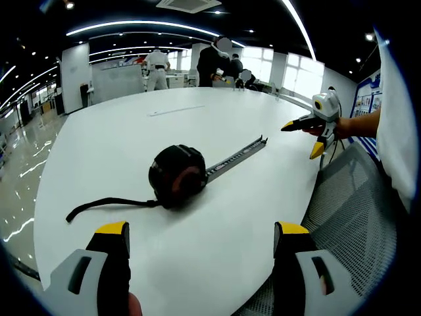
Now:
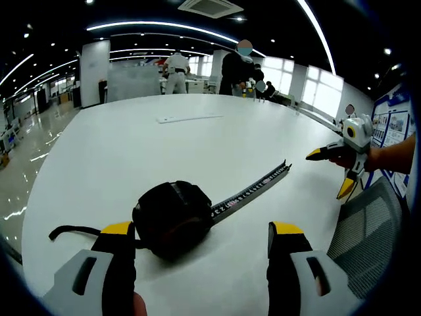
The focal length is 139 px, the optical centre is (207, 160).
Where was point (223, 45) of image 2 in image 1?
[202, 38]
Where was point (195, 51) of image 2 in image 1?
[174, 46]
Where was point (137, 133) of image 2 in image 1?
[132, 126]
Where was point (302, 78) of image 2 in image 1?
[282, 65]
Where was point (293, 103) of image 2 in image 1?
[274, 89]
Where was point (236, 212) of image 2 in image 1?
[224, 174]
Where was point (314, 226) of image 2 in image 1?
[293, 184]
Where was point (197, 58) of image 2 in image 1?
[176, 53]
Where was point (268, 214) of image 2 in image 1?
[251, 175]
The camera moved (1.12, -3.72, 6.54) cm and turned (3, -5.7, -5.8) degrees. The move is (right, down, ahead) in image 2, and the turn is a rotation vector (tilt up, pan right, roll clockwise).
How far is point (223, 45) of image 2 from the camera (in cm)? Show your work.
In image 1: (202, 38)
Lens distortion: too large to triangulate
Estimated depth ≈ 405.6 cm
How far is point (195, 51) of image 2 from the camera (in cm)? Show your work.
In image 1: (174, 46)
Lens distortion: too large to triangulate
Estimated depth ≈ 522.7 cm
